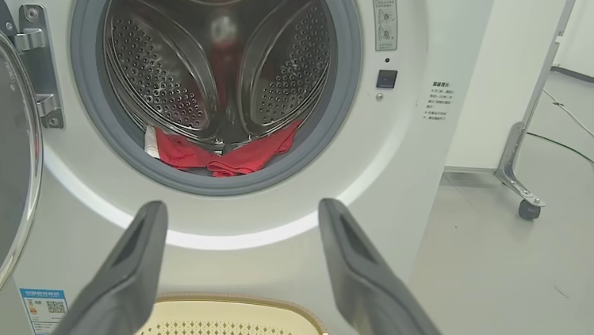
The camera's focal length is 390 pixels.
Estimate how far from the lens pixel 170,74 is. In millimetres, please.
523 millimetres

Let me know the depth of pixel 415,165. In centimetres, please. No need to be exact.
52 centimetres

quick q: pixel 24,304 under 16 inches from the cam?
no

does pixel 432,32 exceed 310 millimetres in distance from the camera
yes

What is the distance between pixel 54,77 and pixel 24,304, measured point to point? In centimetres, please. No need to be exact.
36 centimetres

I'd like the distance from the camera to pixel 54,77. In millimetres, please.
410 millimetres

